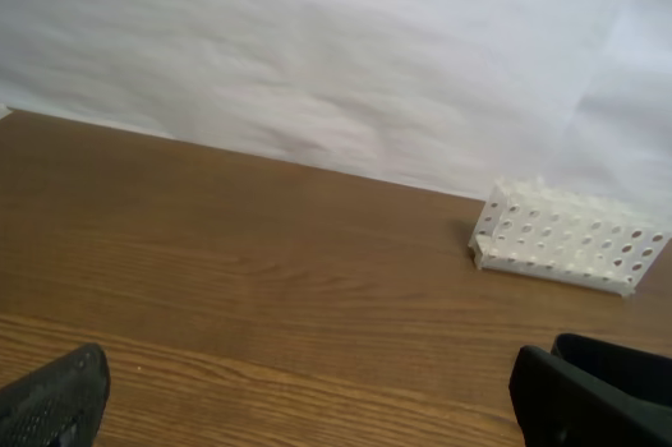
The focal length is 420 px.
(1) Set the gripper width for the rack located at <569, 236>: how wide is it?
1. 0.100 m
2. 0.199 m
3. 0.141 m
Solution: 1
